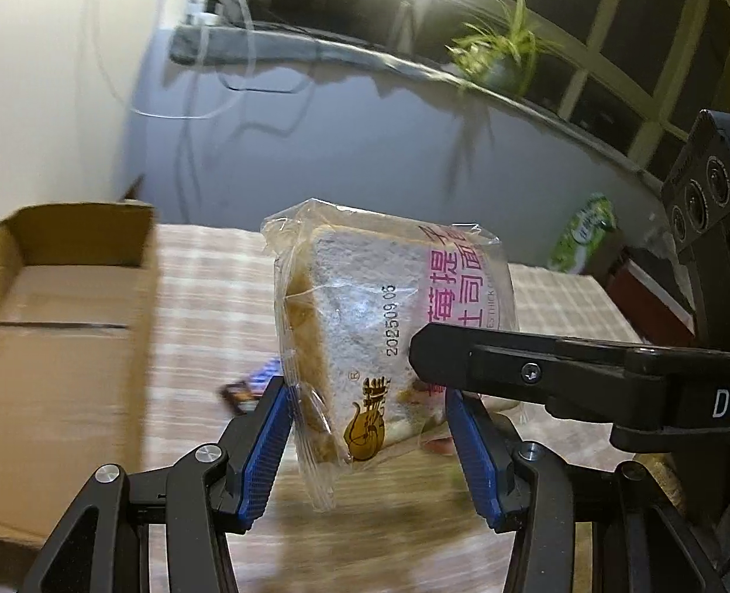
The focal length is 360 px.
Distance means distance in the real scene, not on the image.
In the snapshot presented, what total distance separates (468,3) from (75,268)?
157.8 cm

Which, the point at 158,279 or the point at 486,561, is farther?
the point at 158,279

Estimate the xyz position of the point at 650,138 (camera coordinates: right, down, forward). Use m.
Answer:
(1.738, -0.955, 1.520)

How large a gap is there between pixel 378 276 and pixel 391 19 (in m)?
1.477

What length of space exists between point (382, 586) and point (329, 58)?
0.755 m

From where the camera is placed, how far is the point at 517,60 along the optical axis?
620 millimetres

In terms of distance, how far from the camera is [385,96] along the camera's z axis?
65.4 cm

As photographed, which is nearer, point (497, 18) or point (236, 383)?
point (236, 383)

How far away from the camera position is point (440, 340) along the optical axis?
10.1 cm

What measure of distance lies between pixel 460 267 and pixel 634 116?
228.3 cm

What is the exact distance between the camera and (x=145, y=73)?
0.504 meters

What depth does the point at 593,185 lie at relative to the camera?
87.1 centimetres

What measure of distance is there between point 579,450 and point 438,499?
5.95 inches

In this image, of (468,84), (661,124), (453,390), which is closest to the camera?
(453,390)

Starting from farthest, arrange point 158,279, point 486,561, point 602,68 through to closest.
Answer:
point 602,68 → point 158,279 → point 486,561

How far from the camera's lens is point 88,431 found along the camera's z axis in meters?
0.163

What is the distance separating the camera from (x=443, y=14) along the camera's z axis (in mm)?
1093

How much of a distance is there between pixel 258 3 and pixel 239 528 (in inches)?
60.81

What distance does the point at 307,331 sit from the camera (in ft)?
0.349

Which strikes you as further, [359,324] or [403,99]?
[403,99]

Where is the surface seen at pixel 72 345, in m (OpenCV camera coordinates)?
(-0.216, 0.037, 0.200)

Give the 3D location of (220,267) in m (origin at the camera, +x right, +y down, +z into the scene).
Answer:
(-0.133, -0.026, 0.315)

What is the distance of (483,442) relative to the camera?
7.9cm
